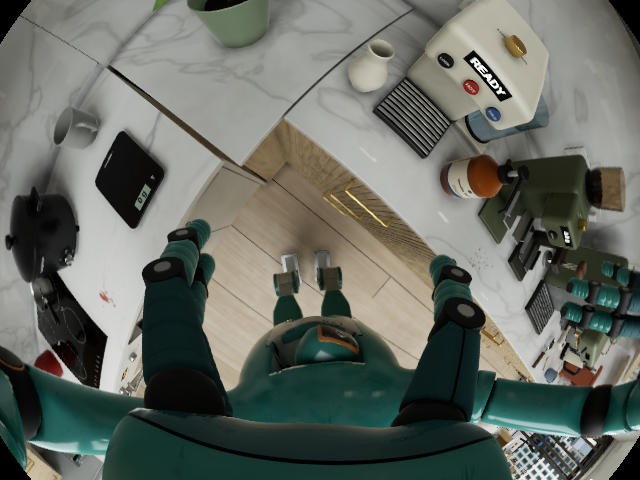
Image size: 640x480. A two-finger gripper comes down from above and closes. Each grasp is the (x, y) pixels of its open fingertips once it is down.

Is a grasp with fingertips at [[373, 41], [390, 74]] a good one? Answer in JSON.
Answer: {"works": true}

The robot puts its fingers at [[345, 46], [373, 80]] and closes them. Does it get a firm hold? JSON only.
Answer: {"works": false, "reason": "slips"}

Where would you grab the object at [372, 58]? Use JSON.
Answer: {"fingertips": [[358, 52], [391, 69]]}

